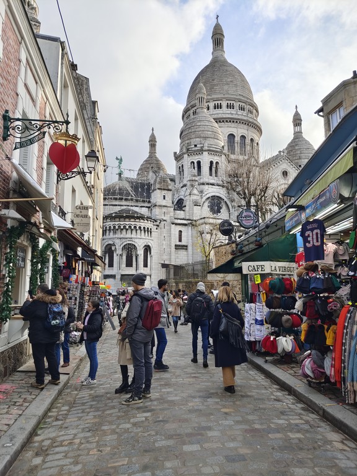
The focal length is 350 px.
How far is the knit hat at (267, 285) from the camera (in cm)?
788.3
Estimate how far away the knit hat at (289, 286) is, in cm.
758.6
